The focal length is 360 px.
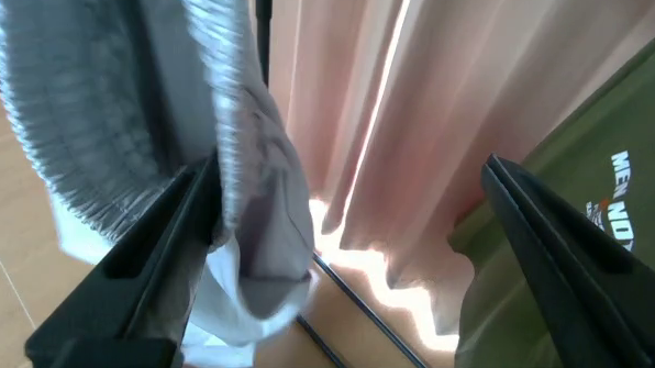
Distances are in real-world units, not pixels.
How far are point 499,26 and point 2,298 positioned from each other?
53.46 inches

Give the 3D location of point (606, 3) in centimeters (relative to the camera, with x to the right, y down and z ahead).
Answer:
(31.9, -20.6, 40.4)

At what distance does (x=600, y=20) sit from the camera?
1.367 ft

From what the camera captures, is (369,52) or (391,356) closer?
(369,52)

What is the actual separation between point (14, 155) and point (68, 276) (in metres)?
0.572

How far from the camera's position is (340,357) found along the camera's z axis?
37.89 inches

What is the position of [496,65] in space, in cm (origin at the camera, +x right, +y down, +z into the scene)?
(24.6, -17.3, 51.9)

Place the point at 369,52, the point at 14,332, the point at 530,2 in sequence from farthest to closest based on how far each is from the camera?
the point at 14,332, the point at 369,52, the point at 530,2

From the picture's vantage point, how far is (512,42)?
48.8cm

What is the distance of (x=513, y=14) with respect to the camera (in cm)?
46.4

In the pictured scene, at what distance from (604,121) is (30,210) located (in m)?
1.490

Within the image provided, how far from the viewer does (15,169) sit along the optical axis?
4.073 feet

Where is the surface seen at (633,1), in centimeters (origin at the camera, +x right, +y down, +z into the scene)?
(33.8, -20.1, 39.0)

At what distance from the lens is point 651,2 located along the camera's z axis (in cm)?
38.3

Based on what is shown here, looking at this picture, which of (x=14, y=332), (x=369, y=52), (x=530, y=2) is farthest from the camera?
(x=14, y=332)

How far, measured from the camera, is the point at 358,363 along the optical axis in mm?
958

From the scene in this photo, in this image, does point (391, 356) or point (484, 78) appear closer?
point (484, 78)

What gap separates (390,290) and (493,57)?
29.58 inches

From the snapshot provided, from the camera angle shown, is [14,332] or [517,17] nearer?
[517,17]

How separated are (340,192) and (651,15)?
0.686 m

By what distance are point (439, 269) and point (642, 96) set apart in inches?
24.20

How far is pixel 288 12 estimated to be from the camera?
0.707m

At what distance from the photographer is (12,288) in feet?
3.327
